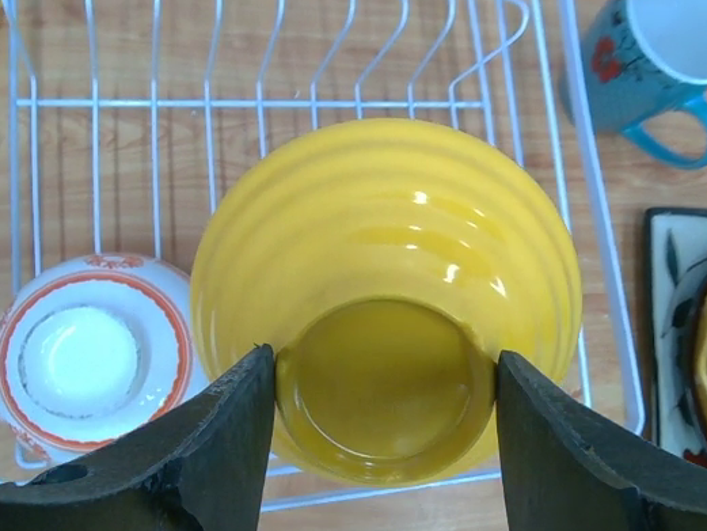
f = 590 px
nearer of the surface at (67, 226) and the surface at (533, 236) = the surface at (533, 236)
distance from camera to the surface at (455, 208) = 15.9cm
the surface at (50, 71)/the surface at (255, 300) closer to camera = the surface at (255, 300)
